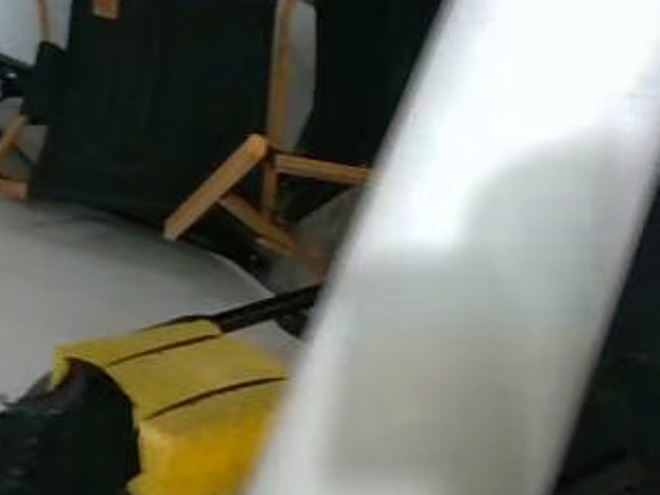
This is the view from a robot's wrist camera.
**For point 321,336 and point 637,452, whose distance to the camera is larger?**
point 321,336

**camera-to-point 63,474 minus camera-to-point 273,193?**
about -113.8 centimeters

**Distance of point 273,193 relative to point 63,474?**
about 114.3 centimeters

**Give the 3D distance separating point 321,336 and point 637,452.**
about 4.5 centimeters

